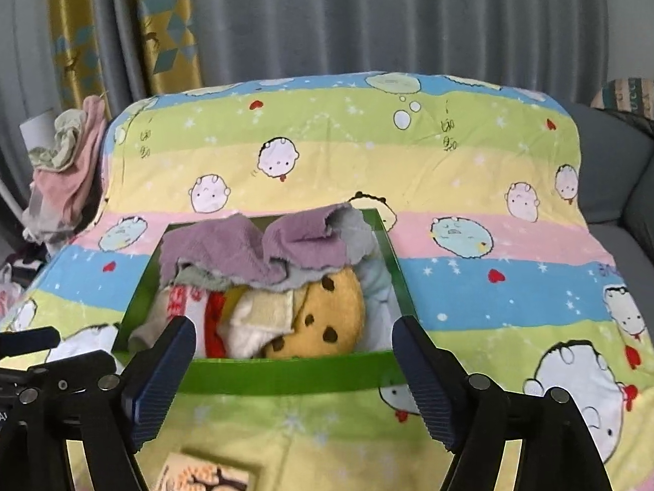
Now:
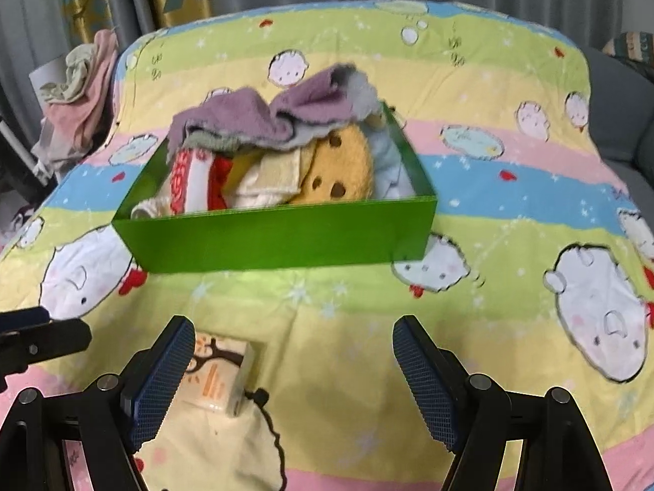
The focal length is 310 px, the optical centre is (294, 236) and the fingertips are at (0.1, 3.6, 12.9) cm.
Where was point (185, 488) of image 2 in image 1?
out of view
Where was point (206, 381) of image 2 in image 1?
out of view
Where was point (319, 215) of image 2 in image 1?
[312, 365]
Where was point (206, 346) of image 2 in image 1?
[213, 475]
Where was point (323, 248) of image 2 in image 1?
[315, 381]
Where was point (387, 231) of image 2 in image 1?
[374, 364]
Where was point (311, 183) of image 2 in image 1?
[303, 319]
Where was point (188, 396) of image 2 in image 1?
out of view
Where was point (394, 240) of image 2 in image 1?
[381, 370]
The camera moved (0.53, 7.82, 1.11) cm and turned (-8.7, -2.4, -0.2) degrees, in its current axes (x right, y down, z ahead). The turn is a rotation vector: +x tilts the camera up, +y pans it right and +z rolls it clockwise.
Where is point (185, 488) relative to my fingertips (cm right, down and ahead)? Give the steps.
Same point in image 1: out of view, so can't triangulate
Estimated depth ~ 14.0 cm
Right of the camera ~ -7.1 cm
Down from the camera ~ 16.2 cm
From the fingertips = (right, down, depth) - fingertips = (-7.1, 16.2, 14.0) - (0.1, 3.6, 12.9) = (-7.2, 12.6, 1.1) cm
Between the fingers? no
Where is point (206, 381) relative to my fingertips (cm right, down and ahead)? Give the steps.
Same point in image 1: out of view, so can't triangulate
Estimated depth ~ 17.8 cm
Right of the camera ~ -5.7 cm
Down from the camera ~ 9.3 cm
From the fingertips = (right, down, depth) - fingertips = (-5.7, 9.3, 17.8) - (0.1, 3.6, 12.9) = (-5.8, 5.7, 4.9) cm
Between the fingers? no
